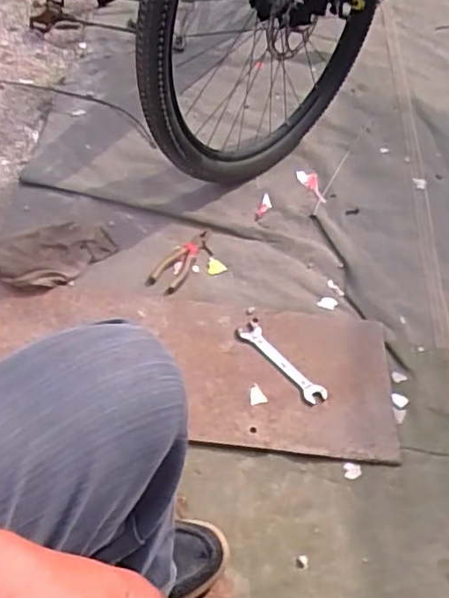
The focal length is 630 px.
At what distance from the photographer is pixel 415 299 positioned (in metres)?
1.117

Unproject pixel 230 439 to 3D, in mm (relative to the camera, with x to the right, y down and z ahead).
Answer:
(8, 206, 929)

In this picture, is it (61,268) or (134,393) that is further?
(61,268)

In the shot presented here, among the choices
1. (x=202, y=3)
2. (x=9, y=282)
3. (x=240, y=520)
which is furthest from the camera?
(x=202, y=3)

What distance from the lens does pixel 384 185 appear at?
1299 millimetres

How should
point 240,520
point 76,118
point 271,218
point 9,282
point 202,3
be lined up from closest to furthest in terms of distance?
point 240,520 → point 9,282 → point 271,218 → point 76,118 → point 202,3

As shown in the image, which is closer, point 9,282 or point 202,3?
point 9,282

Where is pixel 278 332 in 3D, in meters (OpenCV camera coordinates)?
(0.088, 0.055, 1.050)

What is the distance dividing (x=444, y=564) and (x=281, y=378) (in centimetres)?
33.3

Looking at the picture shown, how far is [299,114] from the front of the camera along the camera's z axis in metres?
1.289

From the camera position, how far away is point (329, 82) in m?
1.275

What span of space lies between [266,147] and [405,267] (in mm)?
372

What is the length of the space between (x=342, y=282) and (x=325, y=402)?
0.254 m

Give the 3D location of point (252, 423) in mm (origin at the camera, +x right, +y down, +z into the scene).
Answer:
(41, 186, 947)

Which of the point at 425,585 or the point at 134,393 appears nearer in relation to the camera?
the point at 134,393

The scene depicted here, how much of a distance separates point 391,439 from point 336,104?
78.2cm

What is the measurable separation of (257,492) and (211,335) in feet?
0.861

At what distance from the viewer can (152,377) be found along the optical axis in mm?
423

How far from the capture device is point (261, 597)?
810mm

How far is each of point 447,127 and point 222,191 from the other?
0.560 meters

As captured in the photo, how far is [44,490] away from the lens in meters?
0.382

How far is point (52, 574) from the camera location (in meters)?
0.253

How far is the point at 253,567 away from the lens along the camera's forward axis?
83.2 centimetres
